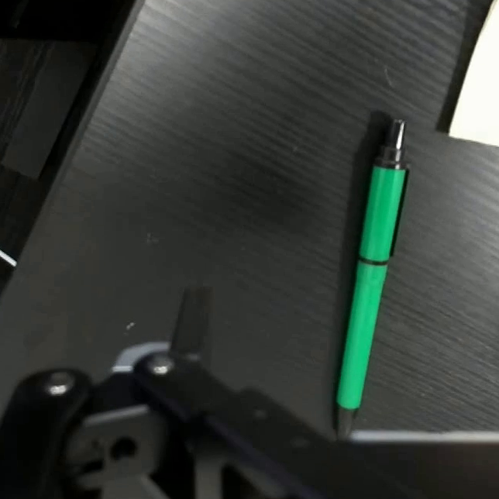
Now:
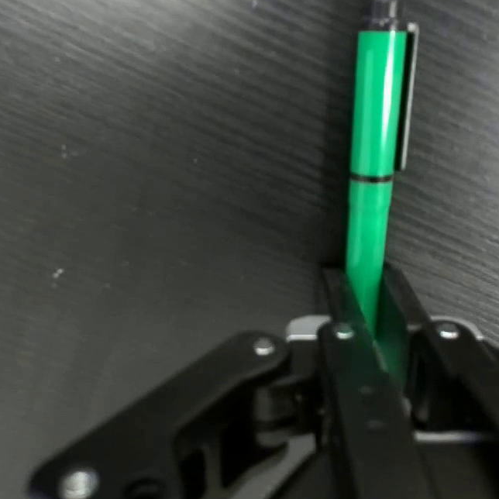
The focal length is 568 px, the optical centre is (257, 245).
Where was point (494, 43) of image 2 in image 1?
[452, 185]
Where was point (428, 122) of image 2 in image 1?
[406, 233]
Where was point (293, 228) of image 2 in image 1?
[307, 301]
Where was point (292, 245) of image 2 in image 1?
[305, 312]
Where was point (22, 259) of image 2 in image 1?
[103, 314]
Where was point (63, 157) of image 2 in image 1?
[146, 242]
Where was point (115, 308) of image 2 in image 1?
hidden
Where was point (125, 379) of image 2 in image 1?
hidden
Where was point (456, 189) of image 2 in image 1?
[423, 279]
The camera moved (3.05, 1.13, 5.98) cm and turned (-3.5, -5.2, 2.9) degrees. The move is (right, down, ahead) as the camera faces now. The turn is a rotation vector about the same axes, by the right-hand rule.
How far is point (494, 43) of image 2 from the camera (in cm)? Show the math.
Match in image 1: (452, 185)
Lens distortion: small
Corrected for the turn = (452, 185) rotated by (3.5, 5.2, -2.9) degrees = (509, 135)
Parallax in y = 135 - 43 = 92 px
Pixels from centre = 135 - 245 = -110 px
Depth = (focal length · move down - pixels from centre · move ahead) / parallax = (568 · 1.13 - (-110) · 5.98) / 92 = (641.84 - (-657.8)) / 92 = 1299.64 / 92 = 14.1 cm
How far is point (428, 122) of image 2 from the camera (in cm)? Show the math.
Match in image 1: (406, 233)
Lens distortion: small
Corrected for the turn = (406, 233) rotated by (3.5, 5.2, -2.9) degrees = (462, 188)
Parallax in y = 188 - 122 = 66 px
Pixels from centre = 188 - 245 = -57 px
Depth = (focal length · move down - pixels from centre · move ahead) / parallax = (568 · 1.13 - (-57) · 5.98) / 66 = (641.84 - (-340.86)) / 66 = 982.7 / 66 = 14.9 cm
